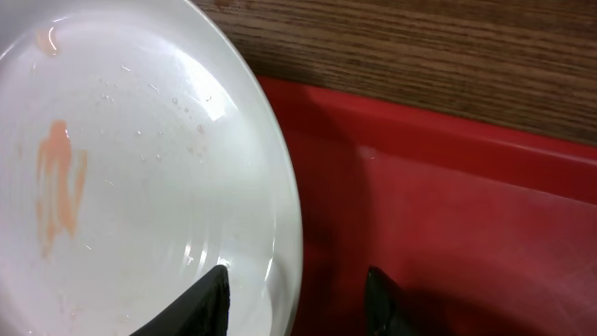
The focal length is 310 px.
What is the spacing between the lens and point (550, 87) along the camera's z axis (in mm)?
105

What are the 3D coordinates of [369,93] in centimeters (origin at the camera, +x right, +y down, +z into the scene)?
(2.7, -2.9, 11.8)

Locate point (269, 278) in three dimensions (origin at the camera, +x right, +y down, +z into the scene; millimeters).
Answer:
(-10, 39, 107)

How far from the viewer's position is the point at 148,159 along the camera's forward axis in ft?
0.40

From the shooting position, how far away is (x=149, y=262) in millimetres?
123

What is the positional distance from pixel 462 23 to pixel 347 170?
0.07m

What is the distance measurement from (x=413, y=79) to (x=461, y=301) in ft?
0.27

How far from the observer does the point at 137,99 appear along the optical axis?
0.12 meters

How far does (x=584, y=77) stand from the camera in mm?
103

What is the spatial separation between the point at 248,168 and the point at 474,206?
8.1cm

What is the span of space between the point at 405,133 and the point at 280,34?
0.07 meters

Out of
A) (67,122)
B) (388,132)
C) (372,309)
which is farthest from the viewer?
(67,122)

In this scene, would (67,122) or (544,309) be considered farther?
(67,122)

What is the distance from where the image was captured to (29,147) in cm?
13.6

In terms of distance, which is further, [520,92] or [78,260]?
[78,260]

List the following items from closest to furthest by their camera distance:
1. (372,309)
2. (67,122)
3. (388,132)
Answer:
1. (372,309)
2. (388,132)
3. (67,122)

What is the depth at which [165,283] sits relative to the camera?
12.1cm

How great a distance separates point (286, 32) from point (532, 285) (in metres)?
0.13

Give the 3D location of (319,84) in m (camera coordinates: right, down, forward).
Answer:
(0.009, -0.033, 0.122)

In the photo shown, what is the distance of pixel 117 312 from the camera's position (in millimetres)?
127

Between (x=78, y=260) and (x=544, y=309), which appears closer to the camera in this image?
(x=544, y=309)

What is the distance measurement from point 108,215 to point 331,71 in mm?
111

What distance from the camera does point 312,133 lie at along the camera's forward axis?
0.392ft
